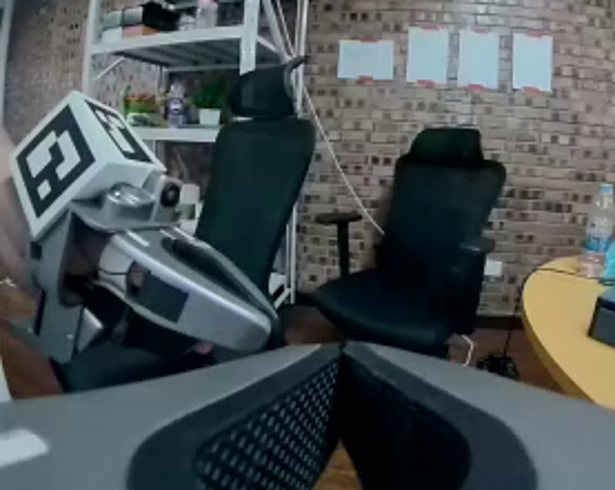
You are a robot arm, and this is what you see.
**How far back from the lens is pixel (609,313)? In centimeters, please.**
40.2cm

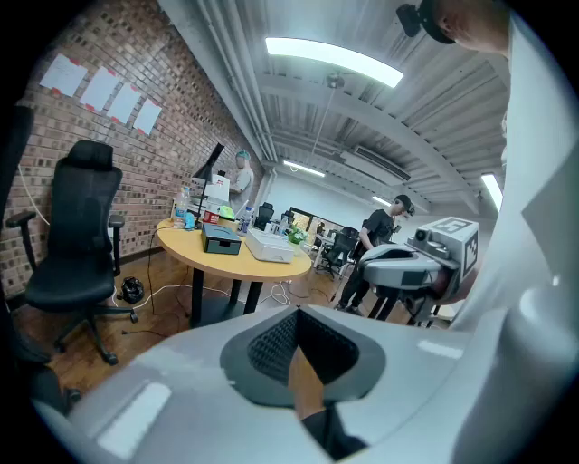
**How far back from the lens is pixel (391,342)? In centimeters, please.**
4.8cm

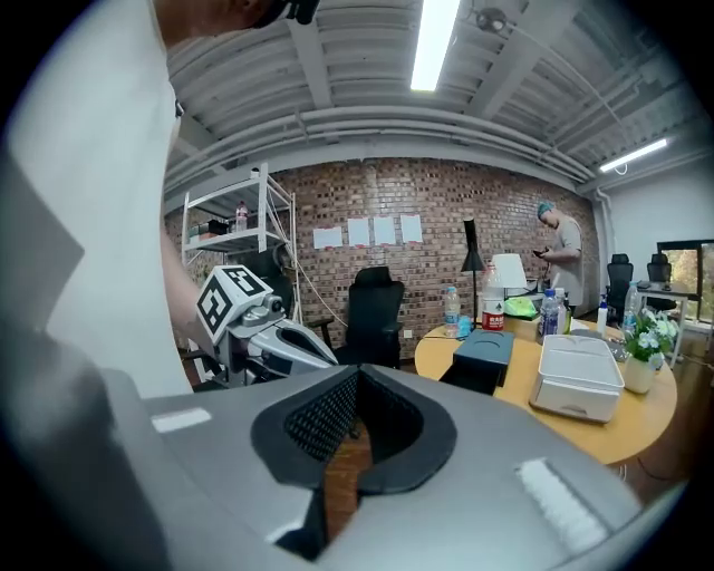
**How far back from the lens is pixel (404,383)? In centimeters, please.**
8.2cm

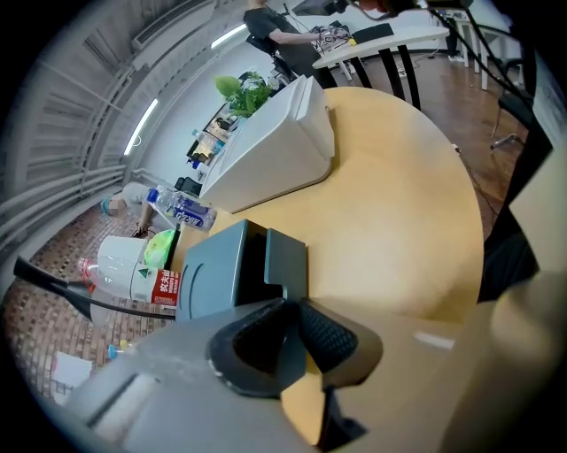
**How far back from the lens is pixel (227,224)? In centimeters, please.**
30.4cm

